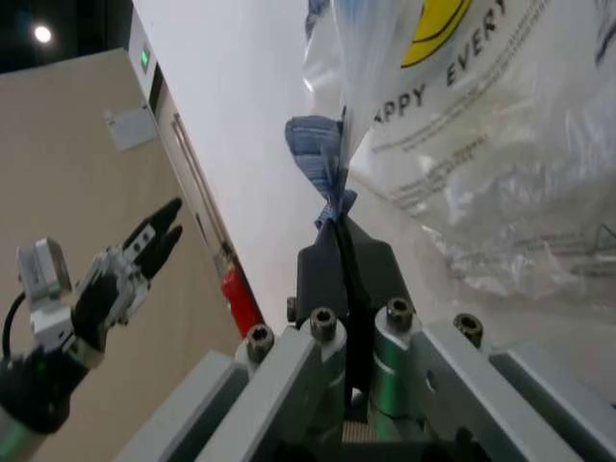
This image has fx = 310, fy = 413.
Query: Depth of the surface at <238, 34> minus depth of the surface at <140, 255>, in cm? No need to be exact. Just the number.
Result: 39
Query: For this image, determine the depth of the surface at <93, 137>. I need it in cm. No need to be exact. Just the number.
Result: 208
Query: Which is closer to where the photo was taken from, the surface at <30, 18> or the surface at <156, 332>?
Result: surface at <156, 332>
Query: Which lies at the greater depth: the surface at <232, 157> or the surface at <232, 36>?
Result: surface at <232, 157>
Query: How far do you reckon the surface at <232, 36> is from the surface at <30, 18>, in cm? No need to be exact. Just the number.
Result: 424
